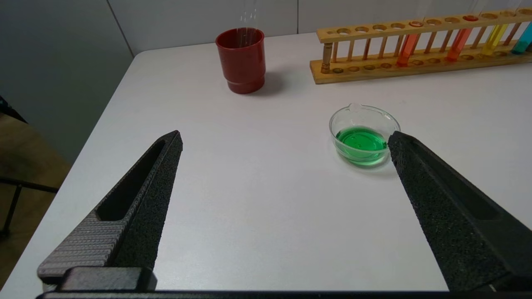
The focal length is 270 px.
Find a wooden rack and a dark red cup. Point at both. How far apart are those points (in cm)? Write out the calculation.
Wooden rack: pixel (366, 67), depth ≈ 49.6 cm
Dark red cup: pixel (241, 58), depth ≈ 42.9 cm
Difference in the image plane ≈ 22.8 cm
Depth difference = 49.6 − 42.9 = 6.7 cm
Total distance = √(difference in the image plane² + depth difference²) = √(22.8² + 6.7²) = 23.8 cm
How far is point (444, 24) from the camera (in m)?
0.419
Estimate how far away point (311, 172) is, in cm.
35.4
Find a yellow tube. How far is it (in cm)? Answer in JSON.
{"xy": [499, 29], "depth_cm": 44.8}
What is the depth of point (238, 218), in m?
0.318
